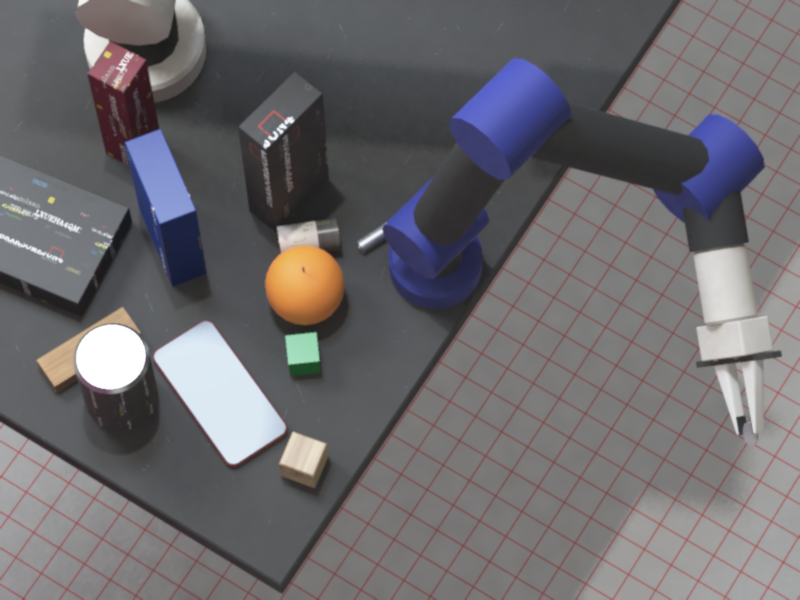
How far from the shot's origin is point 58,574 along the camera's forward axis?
363.1 centimetres

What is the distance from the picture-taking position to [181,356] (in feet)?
9.527

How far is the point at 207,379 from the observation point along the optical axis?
2.894 meters

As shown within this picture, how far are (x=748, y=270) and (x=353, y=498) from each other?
1.144 m

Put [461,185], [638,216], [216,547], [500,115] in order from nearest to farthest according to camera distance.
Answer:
[500,115]
[461,185]
[216,547]
[638,216]

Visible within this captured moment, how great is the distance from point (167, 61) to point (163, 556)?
0.857 meters

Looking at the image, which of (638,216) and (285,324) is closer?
(285,324)

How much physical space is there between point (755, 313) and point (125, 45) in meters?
0.746

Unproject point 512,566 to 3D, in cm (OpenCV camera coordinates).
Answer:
(14.2, 33.5, 363.1)

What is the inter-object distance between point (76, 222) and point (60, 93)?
17.1 centimetres

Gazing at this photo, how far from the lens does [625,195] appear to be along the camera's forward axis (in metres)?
3.829

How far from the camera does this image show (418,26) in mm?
3057

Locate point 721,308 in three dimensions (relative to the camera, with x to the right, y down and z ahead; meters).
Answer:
(0.291, 0.008, 2.613)

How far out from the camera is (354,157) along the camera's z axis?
9.835 ft

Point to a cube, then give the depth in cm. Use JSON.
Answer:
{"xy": [303, 354], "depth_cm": 287.9}

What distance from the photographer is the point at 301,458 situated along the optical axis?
283.0 centimetres

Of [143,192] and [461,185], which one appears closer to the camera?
[461,185]

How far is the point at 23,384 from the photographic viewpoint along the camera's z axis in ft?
9.522
